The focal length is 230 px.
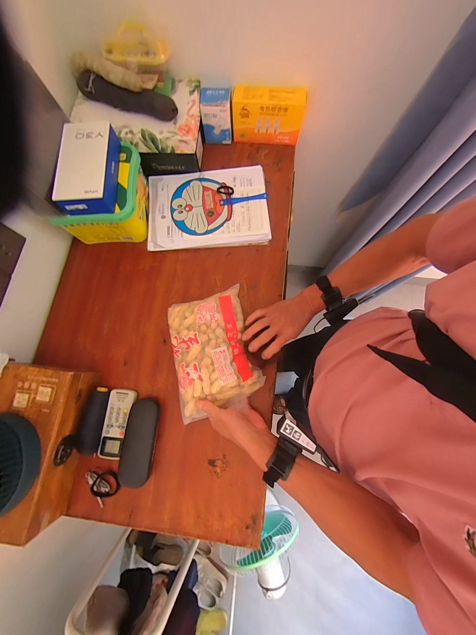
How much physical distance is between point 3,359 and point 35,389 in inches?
3.24

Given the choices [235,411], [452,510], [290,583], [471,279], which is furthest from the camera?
[290,583]

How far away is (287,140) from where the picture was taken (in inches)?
24.53

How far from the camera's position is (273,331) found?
454 millimetres

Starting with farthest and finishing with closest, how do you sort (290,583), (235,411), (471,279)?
(290,583) → (235,411) → (471,279)

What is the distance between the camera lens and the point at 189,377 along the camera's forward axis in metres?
0.44

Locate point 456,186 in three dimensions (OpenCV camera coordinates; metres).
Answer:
(0.542, -0.326, 0.567)

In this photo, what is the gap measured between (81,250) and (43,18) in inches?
22.20

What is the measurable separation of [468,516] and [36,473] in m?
0.57

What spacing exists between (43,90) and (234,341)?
1.936 feet

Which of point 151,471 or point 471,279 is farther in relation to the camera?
point 151,471

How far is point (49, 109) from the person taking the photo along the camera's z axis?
1.420 feet

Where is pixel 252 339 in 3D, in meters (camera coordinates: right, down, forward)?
(0.029, 0.045, 0.462)

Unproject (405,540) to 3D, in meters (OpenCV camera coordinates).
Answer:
(0.210, 0.279, 0.286)

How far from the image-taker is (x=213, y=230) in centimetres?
56.6

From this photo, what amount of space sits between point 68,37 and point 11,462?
0.96 meters

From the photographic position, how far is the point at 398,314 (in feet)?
1.23

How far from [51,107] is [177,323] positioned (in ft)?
1.57

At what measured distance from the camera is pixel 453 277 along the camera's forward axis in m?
0.23

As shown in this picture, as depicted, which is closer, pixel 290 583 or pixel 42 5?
pixel 42 5

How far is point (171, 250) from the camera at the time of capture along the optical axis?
0.56m

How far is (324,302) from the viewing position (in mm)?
464

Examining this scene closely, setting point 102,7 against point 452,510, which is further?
point 102,7
